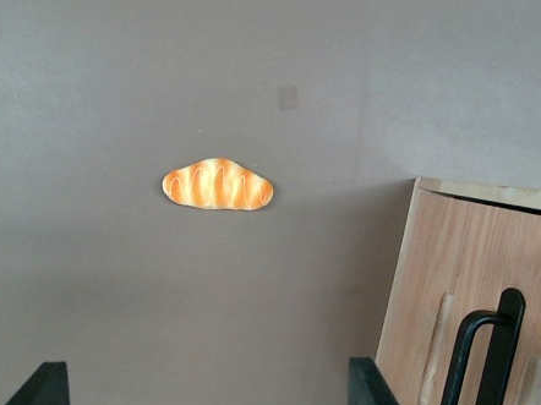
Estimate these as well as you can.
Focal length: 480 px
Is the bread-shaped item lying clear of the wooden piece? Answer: Yes, there is a clear gap between them.
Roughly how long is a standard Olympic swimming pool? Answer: 50 metres
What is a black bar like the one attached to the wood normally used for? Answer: Pulling something open or shut
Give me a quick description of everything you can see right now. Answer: I see a plain grey surface with an orange and cream bread-shaped item on it. At the lower right is a light wooden piece with a black bar handle. Two dark gripper fingers show at the bottom edge.
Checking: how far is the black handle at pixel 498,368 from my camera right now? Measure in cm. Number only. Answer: 36.2
